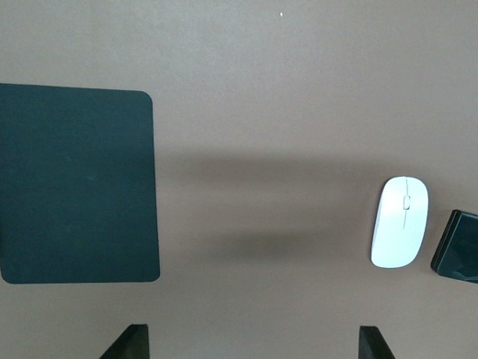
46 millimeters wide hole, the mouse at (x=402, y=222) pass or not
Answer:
no
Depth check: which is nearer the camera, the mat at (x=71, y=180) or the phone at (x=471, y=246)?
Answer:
the mat
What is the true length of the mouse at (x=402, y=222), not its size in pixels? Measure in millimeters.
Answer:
around 112 millimeters
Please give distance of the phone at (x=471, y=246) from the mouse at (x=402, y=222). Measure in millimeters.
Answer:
around 110 millimeters
